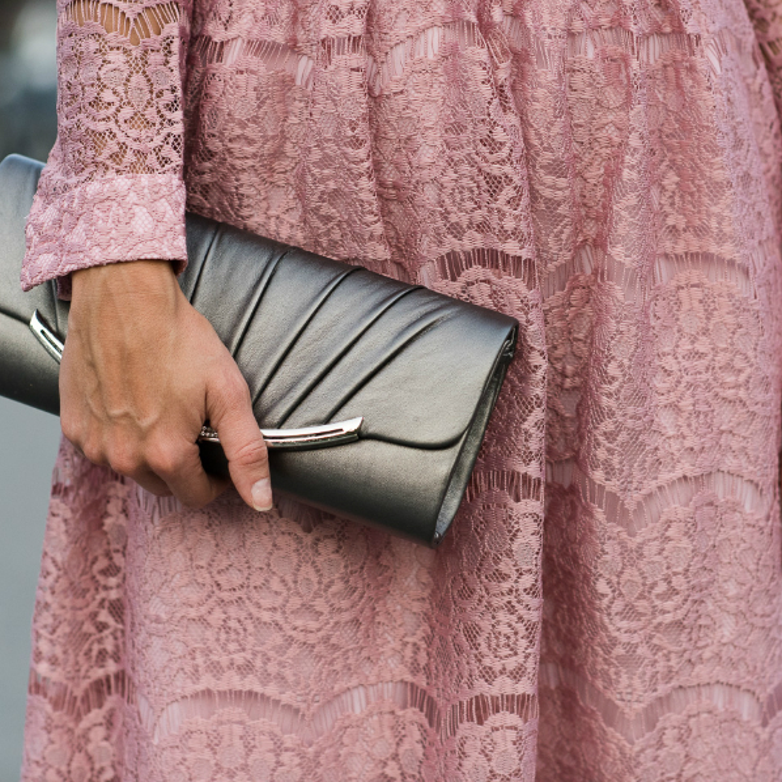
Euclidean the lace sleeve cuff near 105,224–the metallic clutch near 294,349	10 centimetres.
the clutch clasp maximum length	16 centimetres.
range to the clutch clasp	92 centimetres.
